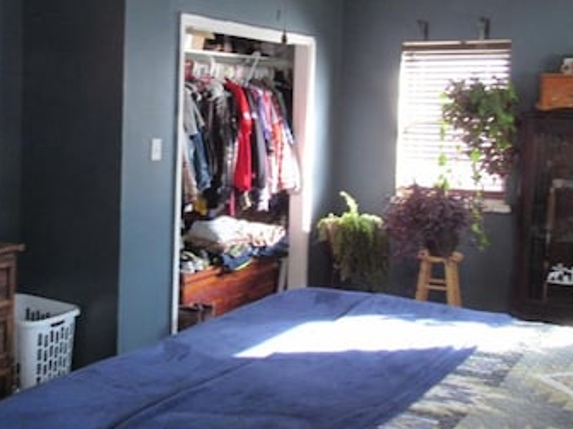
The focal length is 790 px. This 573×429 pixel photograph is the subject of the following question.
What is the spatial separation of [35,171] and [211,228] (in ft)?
3.80

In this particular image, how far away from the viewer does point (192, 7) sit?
380 centimetres

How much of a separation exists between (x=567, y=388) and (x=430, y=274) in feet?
8.35

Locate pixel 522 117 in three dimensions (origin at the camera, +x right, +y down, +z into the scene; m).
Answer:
(1.33, -0.55, 4.47)

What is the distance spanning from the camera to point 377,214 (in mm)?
5282

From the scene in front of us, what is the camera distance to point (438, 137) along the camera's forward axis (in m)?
5.00

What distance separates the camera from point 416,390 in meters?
2.18

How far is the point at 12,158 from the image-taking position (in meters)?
3.75

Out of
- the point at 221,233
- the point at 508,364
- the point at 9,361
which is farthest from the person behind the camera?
the point at 221,233

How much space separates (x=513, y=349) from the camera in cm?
258

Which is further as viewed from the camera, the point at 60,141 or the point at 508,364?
the point at 60,141

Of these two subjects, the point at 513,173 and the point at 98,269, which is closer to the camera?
the point at 98,269

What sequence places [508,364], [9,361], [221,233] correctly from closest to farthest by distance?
1. [508,364]
2. [9,361]
3. [221,233]

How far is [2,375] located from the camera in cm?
330

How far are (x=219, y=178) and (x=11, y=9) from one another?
1.48m

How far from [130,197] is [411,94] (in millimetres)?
2266

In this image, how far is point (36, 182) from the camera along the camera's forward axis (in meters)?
3.75

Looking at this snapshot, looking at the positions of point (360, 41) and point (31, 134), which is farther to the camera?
point (360, 41)

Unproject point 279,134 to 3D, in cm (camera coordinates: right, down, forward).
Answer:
(-4, -49, 479)

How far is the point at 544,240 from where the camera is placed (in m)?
4.45

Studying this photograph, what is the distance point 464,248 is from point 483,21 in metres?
1.40

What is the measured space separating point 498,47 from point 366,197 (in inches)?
50.4

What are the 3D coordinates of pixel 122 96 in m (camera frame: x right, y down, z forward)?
(-0.73, -0.53, 3.45)
